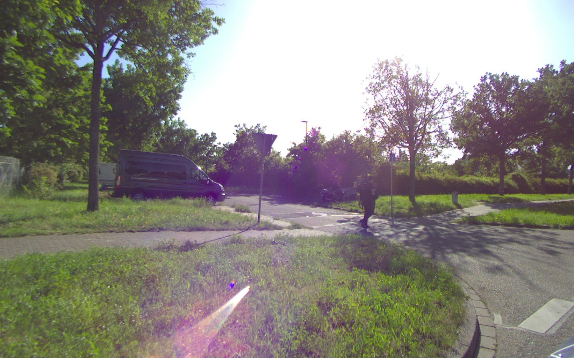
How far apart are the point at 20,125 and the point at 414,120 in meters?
21.5

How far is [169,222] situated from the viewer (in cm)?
896

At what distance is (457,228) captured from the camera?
38.3 feet

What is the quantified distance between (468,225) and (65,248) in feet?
41.1

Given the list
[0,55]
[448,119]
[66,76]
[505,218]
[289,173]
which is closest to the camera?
[0,55]

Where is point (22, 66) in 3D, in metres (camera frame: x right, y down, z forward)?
(-3.02, -1.24, 3.94)

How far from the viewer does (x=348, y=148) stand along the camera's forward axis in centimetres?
3181

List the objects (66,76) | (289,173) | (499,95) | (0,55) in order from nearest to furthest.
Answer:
(0,55), (66,76), (499,95), (289,173)

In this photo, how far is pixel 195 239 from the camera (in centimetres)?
739

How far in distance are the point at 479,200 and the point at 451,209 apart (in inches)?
268

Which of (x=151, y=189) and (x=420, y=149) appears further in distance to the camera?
(x=420, y=149)

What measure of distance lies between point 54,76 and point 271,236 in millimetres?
5617

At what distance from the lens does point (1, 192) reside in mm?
12103

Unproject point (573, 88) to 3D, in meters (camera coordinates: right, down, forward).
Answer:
(16.56, -5.05, 20.33)

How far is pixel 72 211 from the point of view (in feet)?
31.7

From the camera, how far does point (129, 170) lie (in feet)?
56.6

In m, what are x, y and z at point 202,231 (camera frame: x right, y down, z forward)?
(-2.13, 1.27, 8.76)

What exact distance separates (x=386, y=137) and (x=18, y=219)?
19780 millimetres

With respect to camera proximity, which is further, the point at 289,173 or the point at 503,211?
the point at 289,173

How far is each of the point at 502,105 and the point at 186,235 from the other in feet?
104

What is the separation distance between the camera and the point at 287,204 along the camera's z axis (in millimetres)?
20808

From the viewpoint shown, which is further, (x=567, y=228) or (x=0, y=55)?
(x=567, y=228)

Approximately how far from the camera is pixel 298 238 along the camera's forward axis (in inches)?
316
